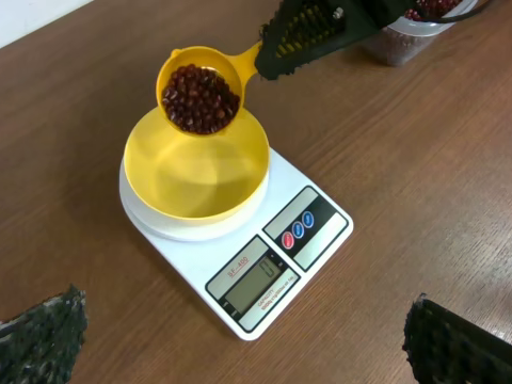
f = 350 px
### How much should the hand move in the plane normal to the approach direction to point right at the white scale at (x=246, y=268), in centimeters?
left: 0.3 cm and down: 12.4 cm

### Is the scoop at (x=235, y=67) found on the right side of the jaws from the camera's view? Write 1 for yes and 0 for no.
0

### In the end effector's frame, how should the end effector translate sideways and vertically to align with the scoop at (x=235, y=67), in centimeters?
left: 1.1 cm and up: 4.4 cm

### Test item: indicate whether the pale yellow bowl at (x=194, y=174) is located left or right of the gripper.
left

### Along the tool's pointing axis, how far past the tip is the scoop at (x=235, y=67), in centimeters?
18.6 cm

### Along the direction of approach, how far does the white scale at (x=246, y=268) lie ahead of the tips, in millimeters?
177 mm

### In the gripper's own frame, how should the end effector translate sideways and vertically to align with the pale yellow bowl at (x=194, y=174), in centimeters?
left: 5.3 cm and down: 5.6 cm

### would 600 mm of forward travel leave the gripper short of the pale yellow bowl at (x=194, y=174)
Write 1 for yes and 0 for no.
0

